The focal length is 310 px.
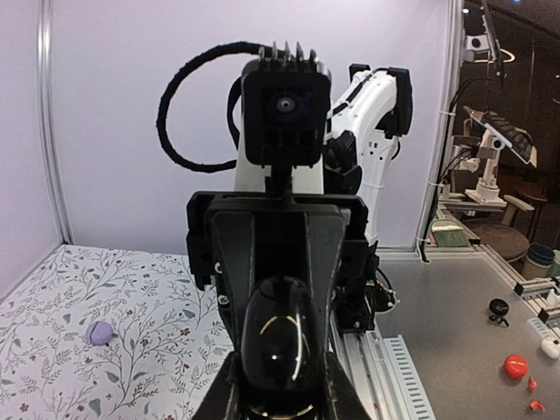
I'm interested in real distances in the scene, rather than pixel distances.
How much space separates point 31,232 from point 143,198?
331 millimetres

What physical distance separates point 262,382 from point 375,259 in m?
0.499

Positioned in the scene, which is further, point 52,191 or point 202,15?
point 52,191

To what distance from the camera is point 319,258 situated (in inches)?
5.37

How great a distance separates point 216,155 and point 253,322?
67.0 centimetres

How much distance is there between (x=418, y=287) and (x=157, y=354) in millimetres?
559

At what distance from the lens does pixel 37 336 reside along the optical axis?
42.1cm

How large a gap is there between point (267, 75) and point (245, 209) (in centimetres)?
7.1

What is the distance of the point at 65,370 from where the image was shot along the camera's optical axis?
1.227 feet

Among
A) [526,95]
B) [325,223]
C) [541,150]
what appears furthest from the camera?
[541,150]

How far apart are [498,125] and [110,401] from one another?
90.3cm

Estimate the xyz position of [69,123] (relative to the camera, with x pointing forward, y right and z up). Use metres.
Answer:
(0.674, -0.560, 0.230)

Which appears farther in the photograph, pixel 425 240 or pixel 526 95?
pixel 526 95

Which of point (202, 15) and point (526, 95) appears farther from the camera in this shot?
point (526, 95)

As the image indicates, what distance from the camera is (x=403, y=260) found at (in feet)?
2.493

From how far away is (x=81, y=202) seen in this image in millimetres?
756

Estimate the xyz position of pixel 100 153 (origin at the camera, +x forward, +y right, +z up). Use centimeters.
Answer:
(70.7, -46.7, 14.7)

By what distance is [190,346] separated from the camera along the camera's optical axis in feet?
1.545

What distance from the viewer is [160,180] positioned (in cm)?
73.7

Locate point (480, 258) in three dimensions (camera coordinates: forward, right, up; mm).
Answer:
(765, 581, -142)

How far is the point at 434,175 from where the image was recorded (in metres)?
0.717

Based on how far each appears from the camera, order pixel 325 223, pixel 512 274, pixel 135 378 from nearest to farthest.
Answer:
pixel 325 223
pixel 135 378
pixel 512 274

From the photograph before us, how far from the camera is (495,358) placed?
0.429 metres
